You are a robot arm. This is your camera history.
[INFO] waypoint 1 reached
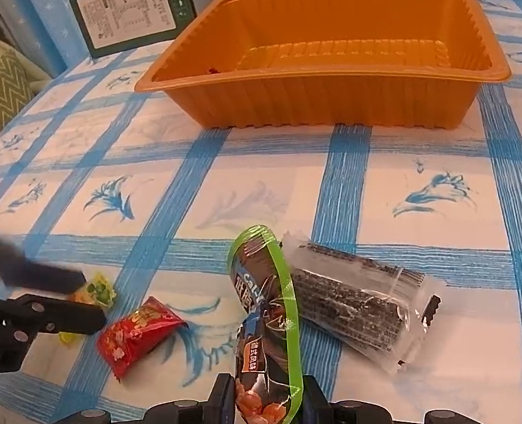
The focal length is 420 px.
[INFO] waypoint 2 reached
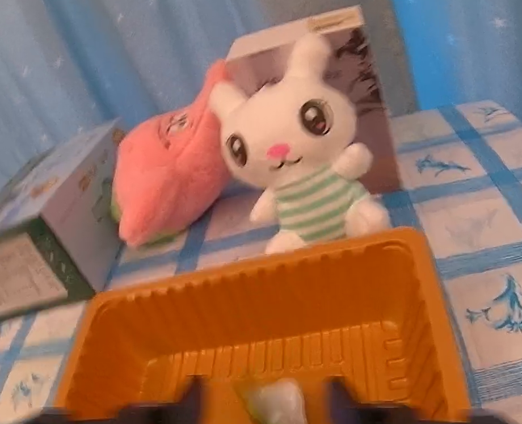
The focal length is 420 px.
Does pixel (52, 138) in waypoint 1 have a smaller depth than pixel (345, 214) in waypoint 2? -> No.
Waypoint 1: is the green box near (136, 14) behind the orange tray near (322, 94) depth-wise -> Yes.
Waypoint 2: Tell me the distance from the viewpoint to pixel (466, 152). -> 45.5 centimeters.
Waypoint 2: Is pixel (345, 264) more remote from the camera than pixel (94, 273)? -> No.
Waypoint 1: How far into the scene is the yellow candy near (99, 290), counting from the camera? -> 23.8 centimeters.
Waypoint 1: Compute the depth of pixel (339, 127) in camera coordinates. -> 32.2 centimeters.
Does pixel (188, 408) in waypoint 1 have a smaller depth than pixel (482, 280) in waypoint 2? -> Yes.
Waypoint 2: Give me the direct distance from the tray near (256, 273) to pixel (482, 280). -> 18.0 centimeters.
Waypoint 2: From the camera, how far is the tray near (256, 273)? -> 29.9 centimeters.
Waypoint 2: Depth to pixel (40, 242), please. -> 42.7 centimeters.
